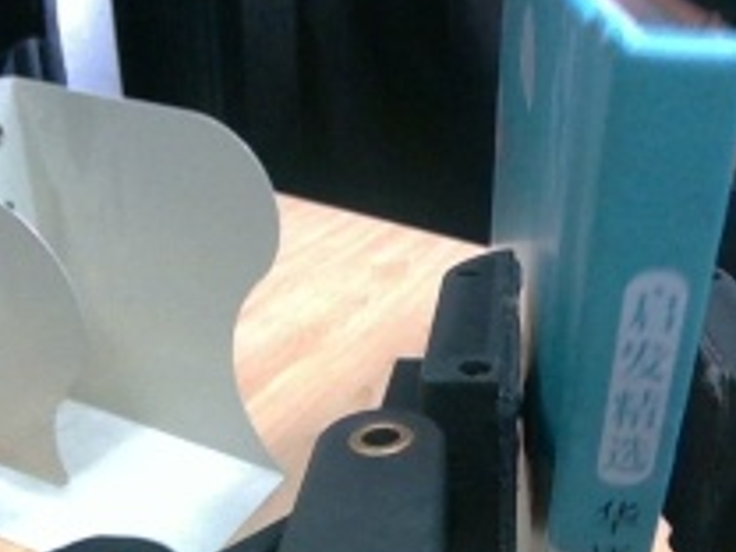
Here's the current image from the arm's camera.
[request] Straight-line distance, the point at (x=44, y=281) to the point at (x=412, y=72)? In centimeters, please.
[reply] approx 129.1 cm
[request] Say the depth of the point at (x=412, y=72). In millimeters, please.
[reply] 1516 mm, roughly.
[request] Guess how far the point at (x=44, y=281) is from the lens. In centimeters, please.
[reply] Somewhere near 30.6 cm.
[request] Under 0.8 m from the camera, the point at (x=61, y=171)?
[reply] yes
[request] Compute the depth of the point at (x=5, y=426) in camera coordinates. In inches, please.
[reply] It's about 14.0 in away.
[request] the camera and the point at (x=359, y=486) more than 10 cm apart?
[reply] no
